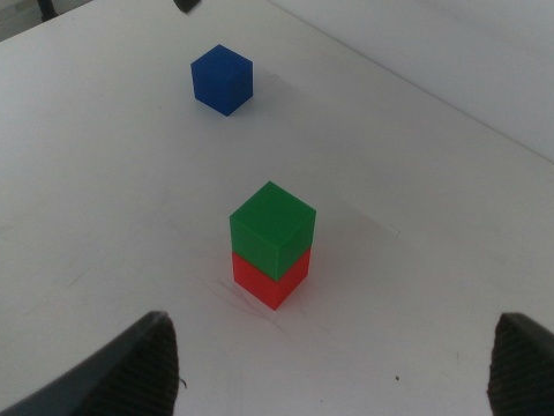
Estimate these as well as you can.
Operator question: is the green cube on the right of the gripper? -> No.
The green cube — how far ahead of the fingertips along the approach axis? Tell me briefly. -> About 274 mm, forward only.
